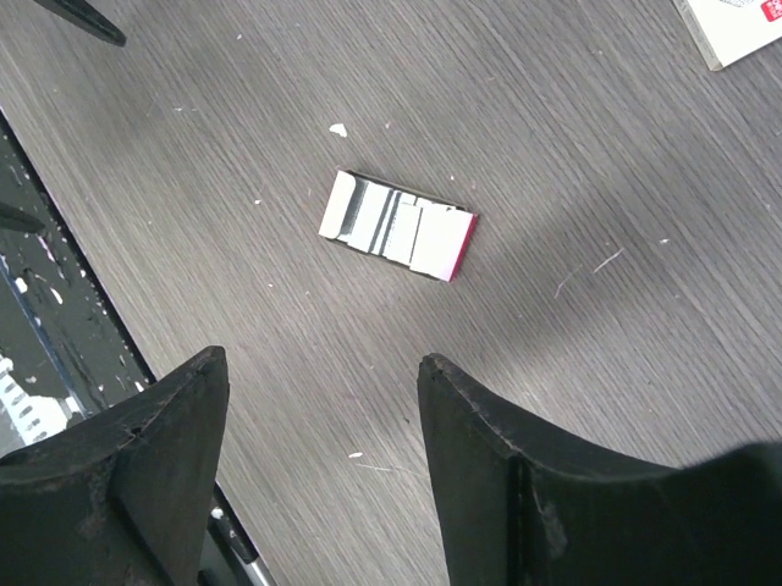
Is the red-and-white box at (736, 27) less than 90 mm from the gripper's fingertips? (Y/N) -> N
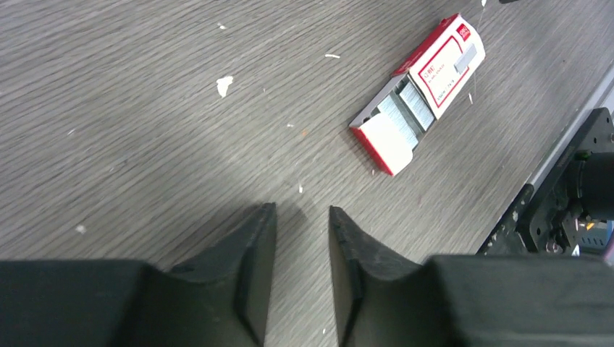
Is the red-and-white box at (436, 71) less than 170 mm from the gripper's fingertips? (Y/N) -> Y
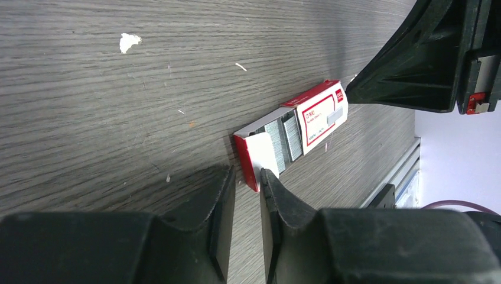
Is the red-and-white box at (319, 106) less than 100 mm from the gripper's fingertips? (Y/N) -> Y
